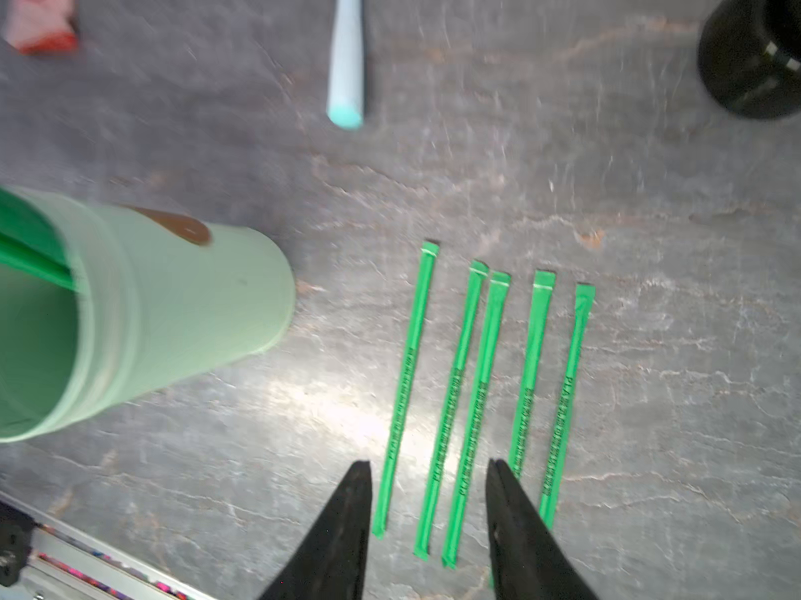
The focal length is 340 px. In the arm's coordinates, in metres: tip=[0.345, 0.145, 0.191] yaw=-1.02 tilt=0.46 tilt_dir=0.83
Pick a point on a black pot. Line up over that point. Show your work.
Black pot: pixel (775, 67)
Where the gripper would land: (457, 354)
Error right in the picture ≈ 0.188 m
Error up in the picture ≈ 0.172 m
Picture right, in the arm's axes = (cos(yaw), sin(yaw)) = (cos(-1.02), sin(-1.02)) = (0.523, -0.852)
Picture up, in the arm's axes = (-sin(yaw), cos(yaw)) = (0.852, 0.523)
Move = error right · picture right + error up · picture up = 0.188 · (0.523, -0.852) + 0.172 · (0.852, 0.523) = (0.245, -0.070) m
Target = tip + move = (0.345, 0.145) + (0.245, -0.070) = (0.590, 0.075) m
Length of the move = √(0.245² + (-0.070)²) = 0.255 m
Lined up to begin with (within 0.02 m)? 0.255 ≥ 0.02, so no
